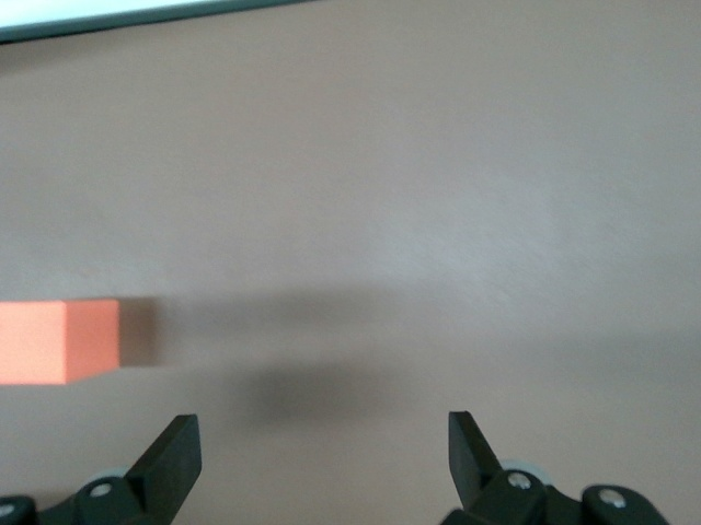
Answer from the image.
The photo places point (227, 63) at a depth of 367 mm.
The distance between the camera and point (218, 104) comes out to 366 mm.
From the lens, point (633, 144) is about 334 mm away.
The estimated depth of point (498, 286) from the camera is 339 mm.
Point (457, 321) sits 341 mm from the camera.
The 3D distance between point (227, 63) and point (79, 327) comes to 249 mm.
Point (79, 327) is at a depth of 322 mm.
